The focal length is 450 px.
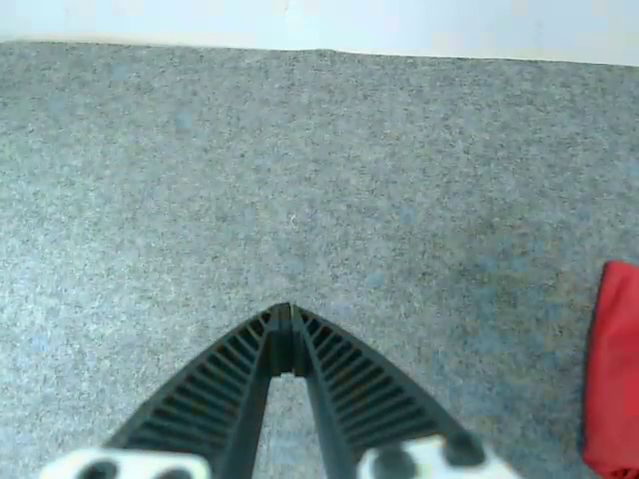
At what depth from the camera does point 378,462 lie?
0.074 metres

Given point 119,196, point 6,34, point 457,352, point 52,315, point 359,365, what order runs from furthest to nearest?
point 6,34
point 119,196
point 52,315
point 457,352
point 359,365

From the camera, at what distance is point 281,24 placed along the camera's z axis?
0.435m

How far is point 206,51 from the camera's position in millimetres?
471

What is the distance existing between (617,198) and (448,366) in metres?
0.200

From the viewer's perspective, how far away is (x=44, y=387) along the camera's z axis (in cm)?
35.6

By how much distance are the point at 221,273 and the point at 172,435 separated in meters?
0.300

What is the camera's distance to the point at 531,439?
311mm

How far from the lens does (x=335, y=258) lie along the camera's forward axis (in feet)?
1.224

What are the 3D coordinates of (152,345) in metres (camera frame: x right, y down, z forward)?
(-0.132, 0.084, 0.360)

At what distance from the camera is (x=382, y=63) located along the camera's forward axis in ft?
1.456

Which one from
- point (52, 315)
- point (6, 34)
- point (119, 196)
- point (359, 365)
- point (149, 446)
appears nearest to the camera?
point (149, 446)

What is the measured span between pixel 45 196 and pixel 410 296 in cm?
34.6

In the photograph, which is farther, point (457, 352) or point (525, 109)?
point (525, 109)

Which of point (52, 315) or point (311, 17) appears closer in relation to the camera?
point (52, 315)

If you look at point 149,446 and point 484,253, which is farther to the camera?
point 484,253

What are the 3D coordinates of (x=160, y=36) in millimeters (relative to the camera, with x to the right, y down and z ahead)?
(-164, -213, 471)

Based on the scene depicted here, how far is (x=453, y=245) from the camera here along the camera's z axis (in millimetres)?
368

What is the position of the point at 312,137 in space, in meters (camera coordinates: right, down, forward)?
(-0.005, -0.096, 0.419)

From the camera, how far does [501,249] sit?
0.363 meters

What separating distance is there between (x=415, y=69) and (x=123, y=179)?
29.7cm

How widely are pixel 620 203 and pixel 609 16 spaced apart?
157 mm

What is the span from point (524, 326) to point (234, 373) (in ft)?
0.972
